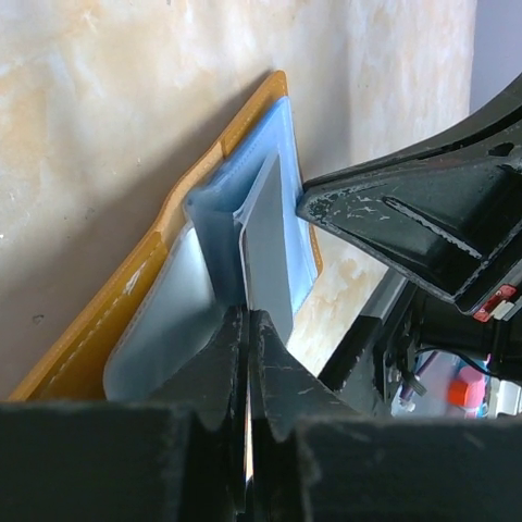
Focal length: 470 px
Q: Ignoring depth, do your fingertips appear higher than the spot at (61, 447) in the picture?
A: Yes.
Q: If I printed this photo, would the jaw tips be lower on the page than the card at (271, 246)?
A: Yes.
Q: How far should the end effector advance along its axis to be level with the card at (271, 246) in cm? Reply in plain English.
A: Around 3.0 centimetres to go.
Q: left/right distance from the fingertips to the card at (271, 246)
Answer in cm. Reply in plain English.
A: It's 0.9 centimetres to the right.
